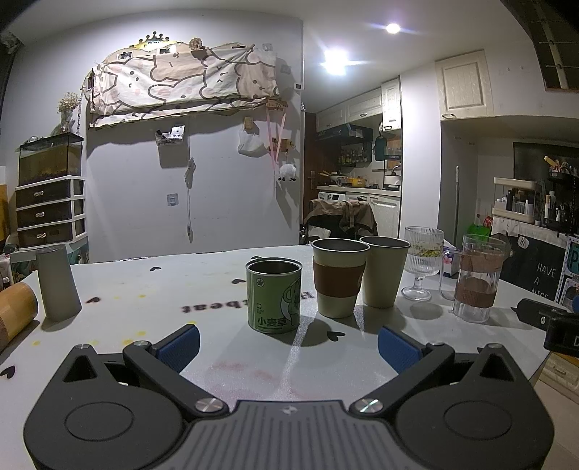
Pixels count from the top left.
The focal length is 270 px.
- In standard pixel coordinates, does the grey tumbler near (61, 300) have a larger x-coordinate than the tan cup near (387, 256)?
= no
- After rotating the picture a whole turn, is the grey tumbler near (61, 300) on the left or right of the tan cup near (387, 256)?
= left
